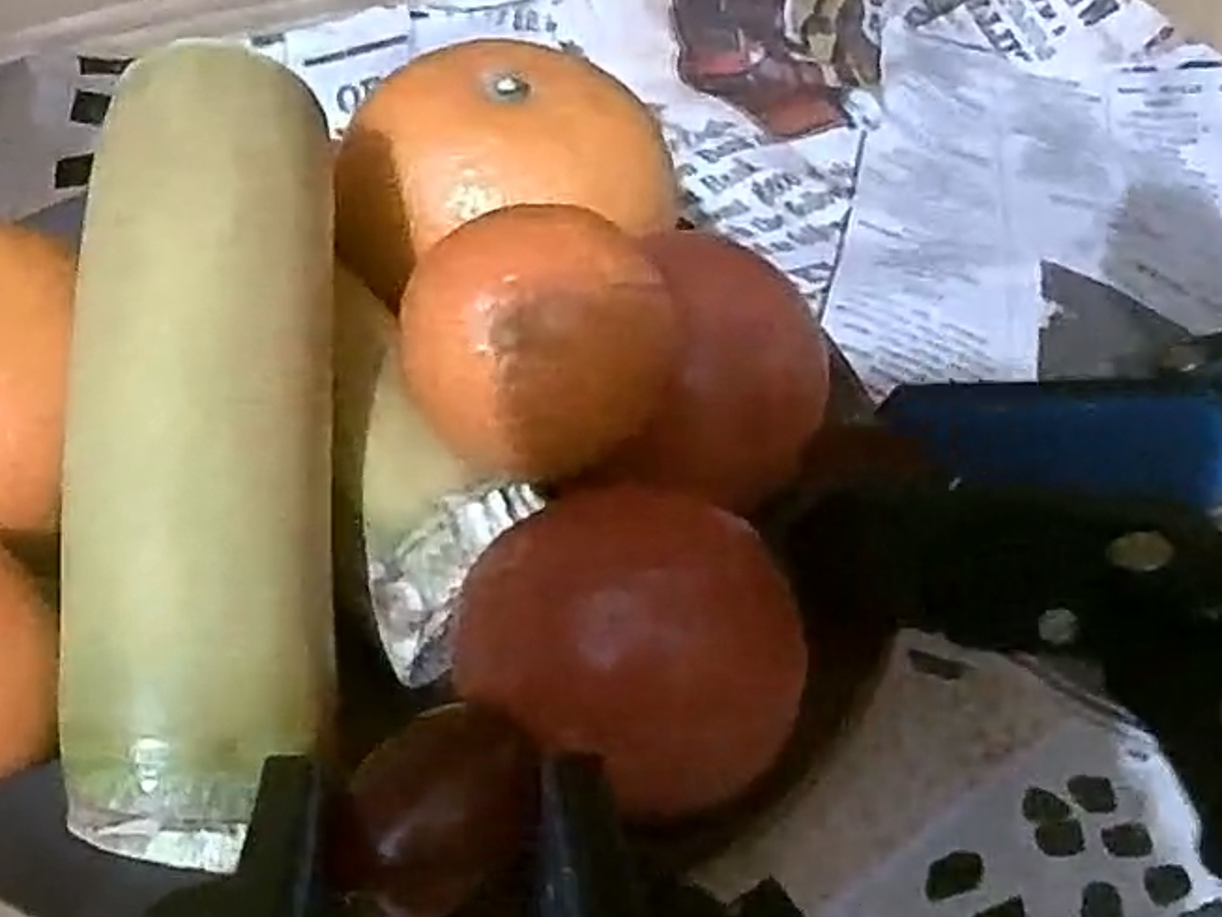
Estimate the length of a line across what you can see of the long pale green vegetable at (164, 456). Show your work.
Real size ≈ 3.4 cm
Edge pixels: (62, 456), (332, 456)
Size in pixels = 332 - 62 = 270 px
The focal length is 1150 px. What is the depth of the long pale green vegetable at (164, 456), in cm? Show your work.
Distance from the camera = focal length * real size / size in pixels = 1150 * 3.4 / 270 = 14.5 cm
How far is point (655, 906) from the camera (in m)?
0.095
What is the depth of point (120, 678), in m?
0.128
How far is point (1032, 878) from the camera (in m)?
0.154
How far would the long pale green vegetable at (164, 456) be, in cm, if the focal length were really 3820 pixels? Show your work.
Distance from the camera = focal length * real size / size in pixels = 3820 * 3.4 / 270 = 48.1 cm
